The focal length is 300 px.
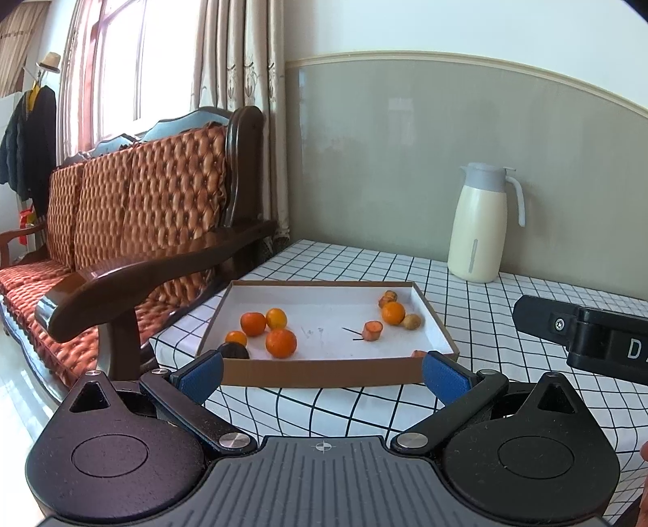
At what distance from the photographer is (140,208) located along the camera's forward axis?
33.96 inches

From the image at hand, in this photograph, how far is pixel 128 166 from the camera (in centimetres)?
89.1

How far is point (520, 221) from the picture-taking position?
0.568 meters

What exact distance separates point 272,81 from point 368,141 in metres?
0.332

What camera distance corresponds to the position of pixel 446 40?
56.4 centimetres

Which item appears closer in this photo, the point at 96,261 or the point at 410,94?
the point at 410,94

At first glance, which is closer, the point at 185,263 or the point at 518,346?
the point at 518,346

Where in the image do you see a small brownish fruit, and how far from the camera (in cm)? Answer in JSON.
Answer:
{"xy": [412, 321], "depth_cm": 46.3}

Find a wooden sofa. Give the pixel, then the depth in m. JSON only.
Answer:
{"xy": [142, 227], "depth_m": 0.860}

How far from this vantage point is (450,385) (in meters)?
0.107

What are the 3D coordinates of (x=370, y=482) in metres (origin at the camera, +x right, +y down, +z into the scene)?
(0.009, 0.039, 0.048)

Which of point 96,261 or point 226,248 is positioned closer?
point 226,248

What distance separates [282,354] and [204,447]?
34.3cm

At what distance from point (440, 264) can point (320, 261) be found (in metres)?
0.308

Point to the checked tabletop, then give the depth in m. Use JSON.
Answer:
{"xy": [506, 292], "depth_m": 0.597}

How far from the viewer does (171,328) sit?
458 millimetres

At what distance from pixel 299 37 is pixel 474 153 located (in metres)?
0.620

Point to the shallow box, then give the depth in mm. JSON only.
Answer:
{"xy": [324, 373], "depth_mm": 349}

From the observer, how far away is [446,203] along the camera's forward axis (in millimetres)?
731

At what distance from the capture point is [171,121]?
828 mm

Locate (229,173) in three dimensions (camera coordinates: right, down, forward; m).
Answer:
(-0.252, -0.283, 0.743)

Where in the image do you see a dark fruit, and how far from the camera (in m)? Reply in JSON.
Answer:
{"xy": [234, 351], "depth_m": 0.364}
